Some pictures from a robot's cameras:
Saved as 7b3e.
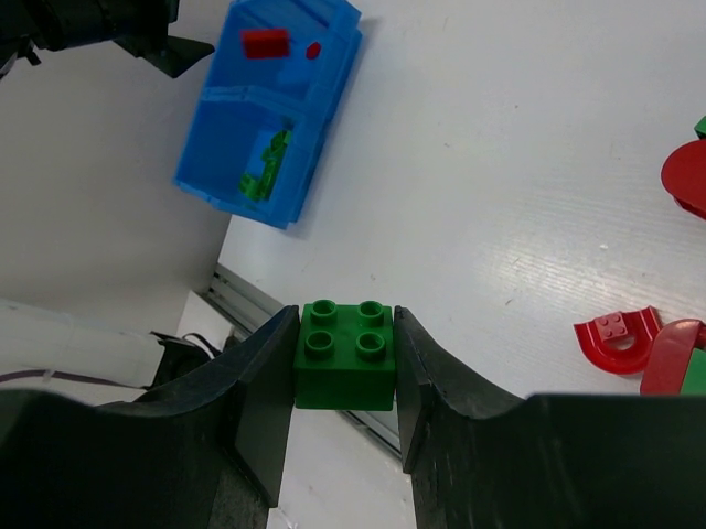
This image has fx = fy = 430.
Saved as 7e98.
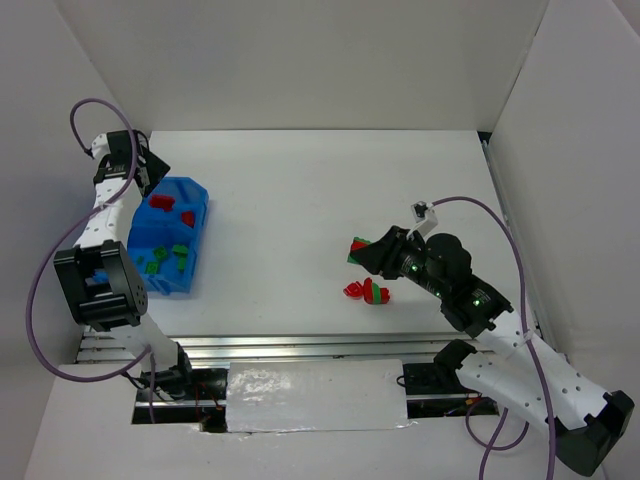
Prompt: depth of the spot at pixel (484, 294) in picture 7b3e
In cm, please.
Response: 37.5 centimetres

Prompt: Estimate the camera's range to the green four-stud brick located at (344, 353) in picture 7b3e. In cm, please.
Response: 13.2 centimetres

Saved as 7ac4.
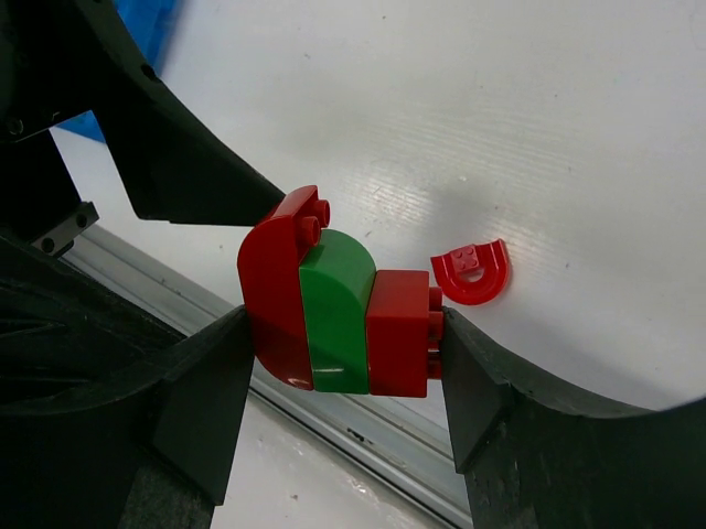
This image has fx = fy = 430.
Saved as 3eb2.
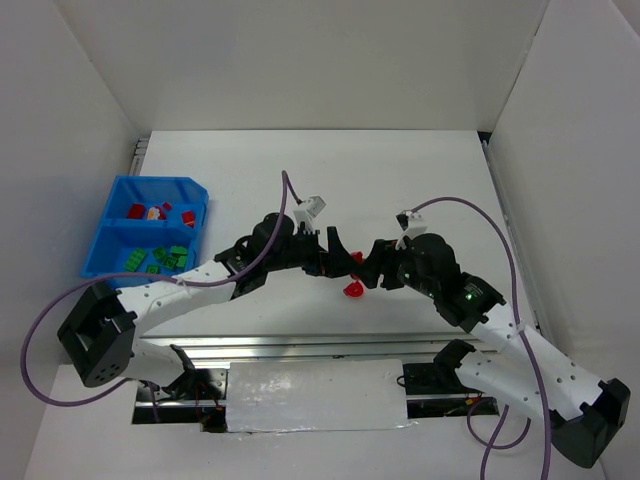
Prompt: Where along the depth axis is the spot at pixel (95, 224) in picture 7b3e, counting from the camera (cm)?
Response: 68.3 centimetres

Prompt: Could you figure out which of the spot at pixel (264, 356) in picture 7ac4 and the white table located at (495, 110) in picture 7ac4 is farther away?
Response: the white table located at (495, 110) in picture 7ac4

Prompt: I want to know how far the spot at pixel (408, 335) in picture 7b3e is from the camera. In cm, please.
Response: 11.3 centimetres

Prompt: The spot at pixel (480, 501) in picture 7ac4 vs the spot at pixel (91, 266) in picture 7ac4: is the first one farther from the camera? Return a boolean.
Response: false

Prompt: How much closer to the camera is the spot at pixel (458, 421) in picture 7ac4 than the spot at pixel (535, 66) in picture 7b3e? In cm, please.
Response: 27.0 centimetres

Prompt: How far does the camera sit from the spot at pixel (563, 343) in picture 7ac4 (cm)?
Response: 27.0 centimetres

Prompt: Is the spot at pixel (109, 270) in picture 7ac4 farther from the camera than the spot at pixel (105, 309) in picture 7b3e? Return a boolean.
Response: false

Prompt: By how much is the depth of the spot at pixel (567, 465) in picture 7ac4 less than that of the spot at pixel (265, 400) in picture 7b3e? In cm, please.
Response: 3.9 centimetres

